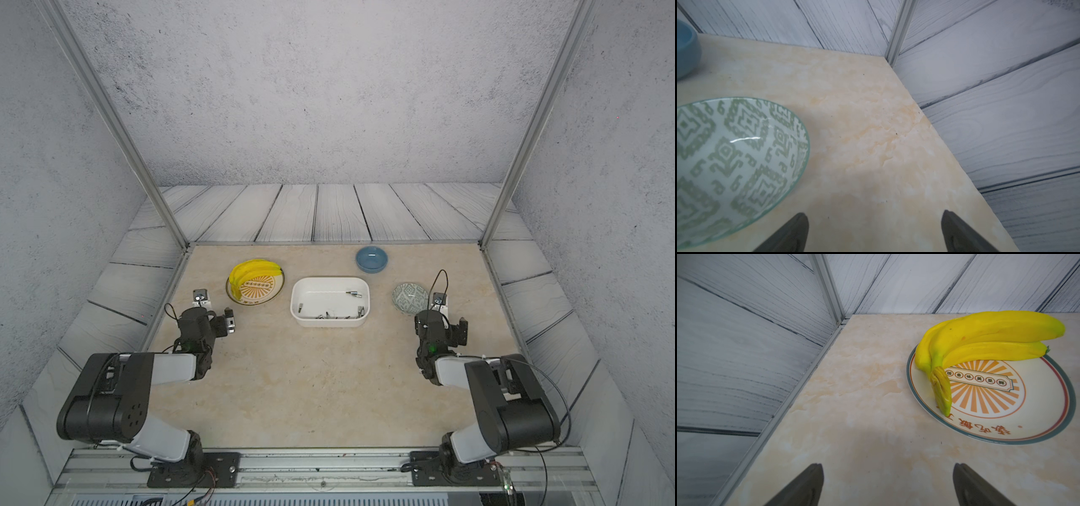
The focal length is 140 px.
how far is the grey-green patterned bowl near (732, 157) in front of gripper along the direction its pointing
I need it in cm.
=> 5
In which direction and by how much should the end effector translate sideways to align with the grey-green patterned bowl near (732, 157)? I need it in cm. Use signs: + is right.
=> -15
